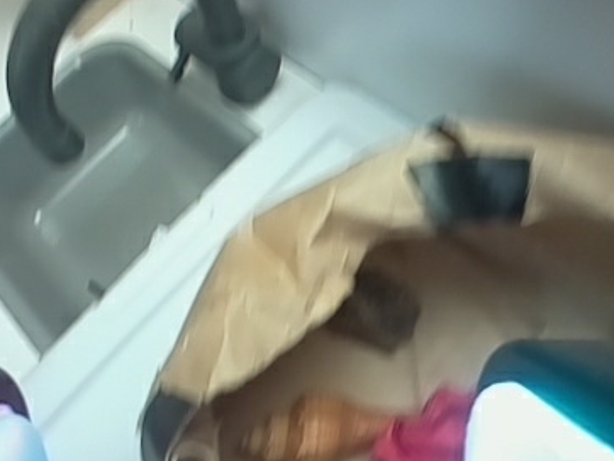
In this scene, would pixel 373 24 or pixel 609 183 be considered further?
pixel 373 24

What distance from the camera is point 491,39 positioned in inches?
9.10

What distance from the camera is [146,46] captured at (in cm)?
38.9

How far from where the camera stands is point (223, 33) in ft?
1.02

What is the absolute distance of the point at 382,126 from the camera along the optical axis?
317mm

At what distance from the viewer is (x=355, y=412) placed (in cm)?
23.9

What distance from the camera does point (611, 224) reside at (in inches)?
7.30

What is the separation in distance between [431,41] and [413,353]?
0.14m

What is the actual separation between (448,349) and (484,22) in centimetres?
14.1

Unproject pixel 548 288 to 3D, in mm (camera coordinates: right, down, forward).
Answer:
(109, 26, 266)

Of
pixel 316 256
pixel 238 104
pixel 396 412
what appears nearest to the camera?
pixel 316 256

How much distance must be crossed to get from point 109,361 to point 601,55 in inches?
10.06

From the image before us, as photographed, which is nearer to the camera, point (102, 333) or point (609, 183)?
point (609, 183)

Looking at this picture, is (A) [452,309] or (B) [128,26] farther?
(B) [128,26]

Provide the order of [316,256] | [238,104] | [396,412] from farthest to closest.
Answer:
[238,104]
[396,412]
[316,256]

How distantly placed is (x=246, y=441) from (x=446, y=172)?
14.2cm

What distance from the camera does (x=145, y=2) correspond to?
406 mm

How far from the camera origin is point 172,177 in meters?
0.41

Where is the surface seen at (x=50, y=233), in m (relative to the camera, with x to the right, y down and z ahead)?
(-0.195, 0.003, 0.408)

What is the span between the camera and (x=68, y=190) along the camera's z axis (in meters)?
0.42

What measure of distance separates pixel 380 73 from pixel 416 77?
0.079 ft

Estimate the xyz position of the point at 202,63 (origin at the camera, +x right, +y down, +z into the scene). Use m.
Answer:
(-0.063, -0.103, 0.337)

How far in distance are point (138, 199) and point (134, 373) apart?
16.6 centimetres
